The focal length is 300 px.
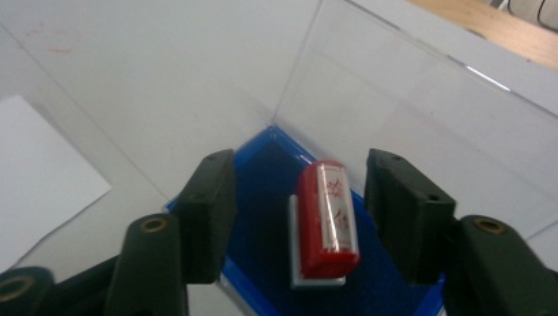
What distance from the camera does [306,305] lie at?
5.50 inches

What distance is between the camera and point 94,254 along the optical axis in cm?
16.0

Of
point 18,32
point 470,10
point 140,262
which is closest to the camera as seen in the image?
point 140,262

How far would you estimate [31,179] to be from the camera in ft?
0.579

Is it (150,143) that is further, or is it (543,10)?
(543,10)

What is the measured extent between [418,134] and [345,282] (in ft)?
0.409

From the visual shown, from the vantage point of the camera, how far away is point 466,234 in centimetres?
6.6

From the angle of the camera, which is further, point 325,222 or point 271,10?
point 271,10

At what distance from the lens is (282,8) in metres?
0.284

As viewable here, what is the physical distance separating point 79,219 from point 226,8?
219mm

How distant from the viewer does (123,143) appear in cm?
19.7

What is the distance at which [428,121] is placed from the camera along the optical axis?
0.221 meters

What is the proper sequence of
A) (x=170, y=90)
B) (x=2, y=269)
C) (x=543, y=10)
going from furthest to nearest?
1. (x=543, y=10)
2. (x=170, y=90)
3. (x=2, y=269)

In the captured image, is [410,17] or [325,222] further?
[410,17]

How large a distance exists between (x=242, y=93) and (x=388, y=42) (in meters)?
0.143

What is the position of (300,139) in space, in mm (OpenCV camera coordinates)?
(15, -13, 207)

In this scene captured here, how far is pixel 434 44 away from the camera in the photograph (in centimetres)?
26.9

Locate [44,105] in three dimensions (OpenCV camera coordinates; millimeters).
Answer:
(-171, -38, 210)

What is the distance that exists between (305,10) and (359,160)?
0.169 meters

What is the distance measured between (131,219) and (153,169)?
0.111 ft

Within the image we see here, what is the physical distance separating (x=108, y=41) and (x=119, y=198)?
15.1 centimetres

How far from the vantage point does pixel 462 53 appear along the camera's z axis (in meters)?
0.264

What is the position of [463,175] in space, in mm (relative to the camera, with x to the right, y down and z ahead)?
(124, 11, 199)
